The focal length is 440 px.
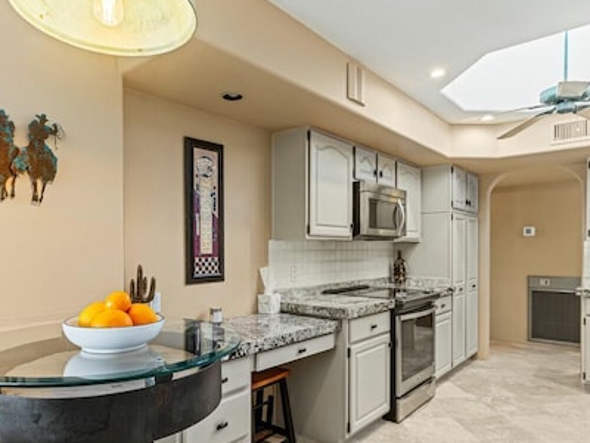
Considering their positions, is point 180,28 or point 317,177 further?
point 317,177

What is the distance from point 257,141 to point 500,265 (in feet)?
15.8

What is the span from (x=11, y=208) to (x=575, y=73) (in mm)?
3830

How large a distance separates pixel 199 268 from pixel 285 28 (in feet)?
4.59

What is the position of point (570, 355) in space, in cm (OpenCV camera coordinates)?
(336, 166, 553)

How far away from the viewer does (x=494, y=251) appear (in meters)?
6.58

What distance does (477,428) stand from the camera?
3205 mm

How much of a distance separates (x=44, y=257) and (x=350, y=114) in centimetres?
198

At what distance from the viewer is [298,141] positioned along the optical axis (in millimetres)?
3125

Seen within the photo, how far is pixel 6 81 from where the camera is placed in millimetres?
1689

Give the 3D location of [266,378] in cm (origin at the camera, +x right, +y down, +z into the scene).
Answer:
(-18, 95, 258)

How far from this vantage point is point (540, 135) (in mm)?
4285

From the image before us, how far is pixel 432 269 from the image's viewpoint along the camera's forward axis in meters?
4.69

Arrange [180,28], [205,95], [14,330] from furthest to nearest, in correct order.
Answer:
[205,95], [14,330], [180,28]

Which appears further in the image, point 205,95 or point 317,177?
point 317,177

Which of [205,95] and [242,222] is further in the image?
[242,222]

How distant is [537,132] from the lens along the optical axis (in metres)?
4.31

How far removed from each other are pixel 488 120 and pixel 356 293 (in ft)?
6.73

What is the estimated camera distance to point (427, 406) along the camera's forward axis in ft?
12.0

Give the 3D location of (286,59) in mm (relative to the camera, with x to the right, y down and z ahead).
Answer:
(-50, -809, 2279)

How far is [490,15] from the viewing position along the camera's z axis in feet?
8.07

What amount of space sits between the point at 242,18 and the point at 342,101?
0.90 metres

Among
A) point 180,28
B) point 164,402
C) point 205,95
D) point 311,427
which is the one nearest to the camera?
point 164,402
